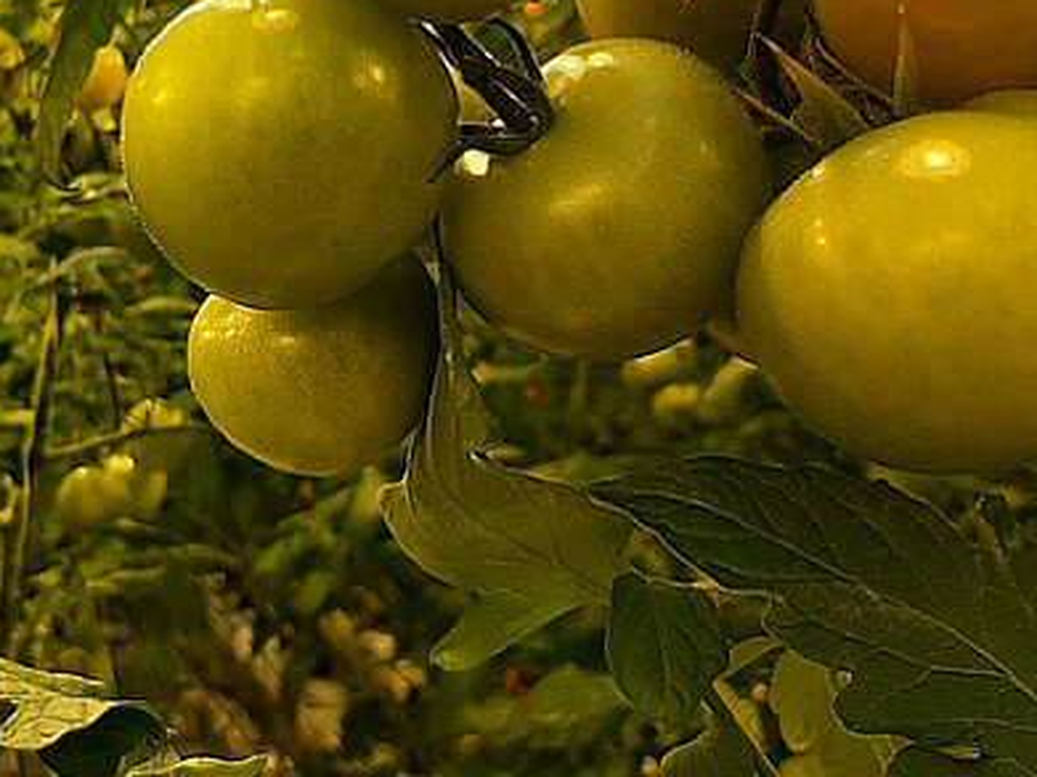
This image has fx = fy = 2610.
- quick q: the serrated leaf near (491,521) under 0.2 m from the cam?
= No.
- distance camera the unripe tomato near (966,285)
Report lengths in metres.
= 0.396
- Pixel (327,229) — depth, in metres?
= 0.430
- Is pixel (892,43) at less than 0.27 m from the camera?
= No.
